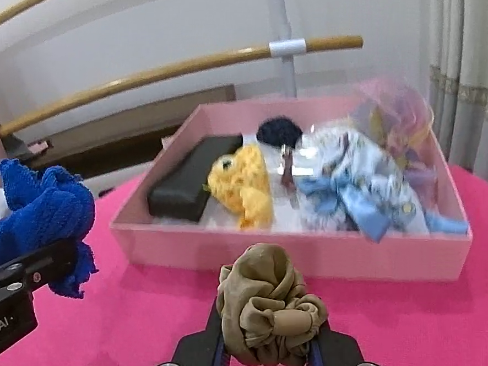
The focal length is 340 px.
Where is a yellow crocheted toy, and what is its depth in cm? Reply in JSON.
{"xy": [244, 187], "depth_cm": 27.5}
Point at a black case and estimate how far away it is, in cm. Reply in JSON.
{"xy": [186, 187], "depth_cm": 31.6}
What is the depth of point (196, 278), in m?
0.271
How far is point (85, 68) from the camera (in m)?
1.285
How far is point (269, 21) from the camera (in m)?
1.290
